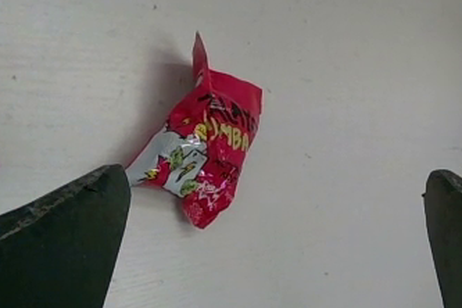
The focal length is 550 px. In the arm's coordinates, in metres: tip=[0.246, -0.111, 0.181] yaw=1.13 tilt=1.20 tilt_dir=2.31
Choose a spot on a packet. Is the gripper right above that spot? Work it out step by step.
Packet: pixel (194, 158)
Spot straight below the gripper: (49, 189)
Error right in the picture ≈ 0.068 m
Error up in the picture ≈ 0.018 m
Picture right, in the arm's axes = (cos(yaw), sin(yaw)) = (cos(1.13), sin(1.13)) = (0.427, 0.904)
Picture up, in the arm's axes = (-sin(yaw), cos(yaw)) = (-0.904, 0.427)
Move = error right × picture right + error up × picture up = 0.068 × (0.427, 0.904) + 0.018 × (-0.904, 0.427) = (0.013, 0.069) m
New position = tip + move = (0.246, -0.111) + (0.013, 0.069) = (0.259, -0.042) m
Distance to move = √(0.013² + 0.069²) = 0.070 m
Lined up (within 0.02 m)? 0.070 ≥ 0.02, so no
